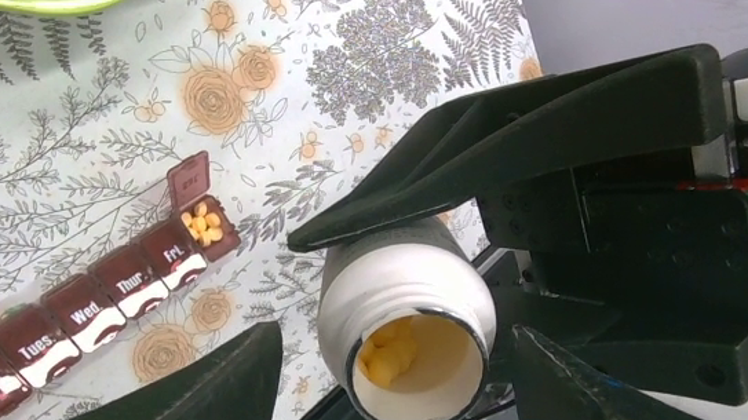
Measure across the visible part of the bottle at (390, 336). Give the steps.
True size ≈ 4.8 cm
Edge pixels: (324, 359), (492, 302)
Apparent size = sqrt((492 - 324)^2 + (359 - 302)^2) = 177 px
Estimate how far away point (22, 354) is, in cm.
27.8
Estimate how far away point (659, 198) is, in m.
0.152
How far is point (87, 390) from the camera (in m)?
0.320
